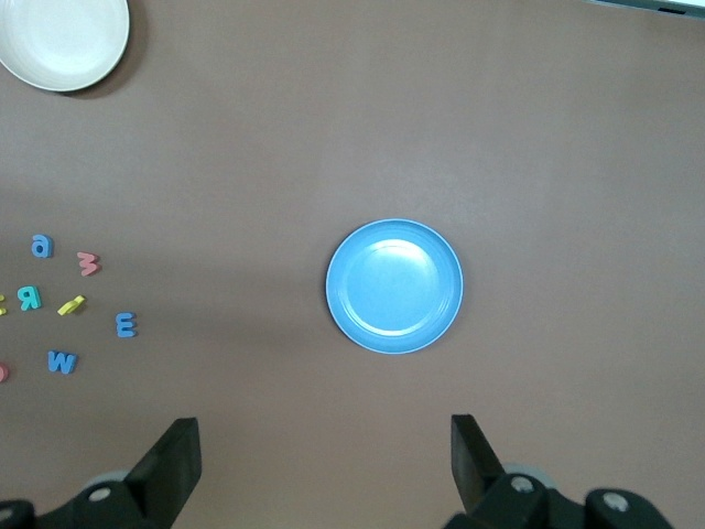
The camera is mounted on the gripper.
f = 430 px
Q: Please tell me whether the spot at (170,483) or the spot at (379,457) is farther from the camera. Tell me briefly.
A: It would be the spot at (379,457).
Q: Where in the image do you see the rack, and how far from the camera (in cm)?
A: I'd need a view that shows the rack, and this one doesn't.
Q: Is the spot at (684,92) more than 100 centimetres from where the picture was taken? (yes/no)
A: No.
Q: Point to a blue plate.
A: (394,287)
